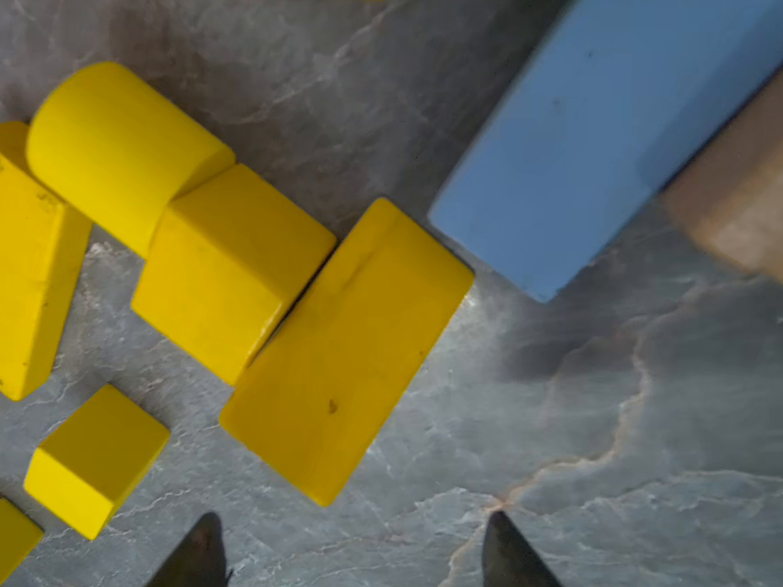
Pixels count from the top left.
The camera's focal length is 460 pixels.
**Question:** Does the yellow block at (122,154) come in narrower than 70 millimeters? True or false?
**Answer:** true

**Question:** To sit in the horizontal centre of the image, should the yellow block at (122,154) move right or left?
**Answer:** right

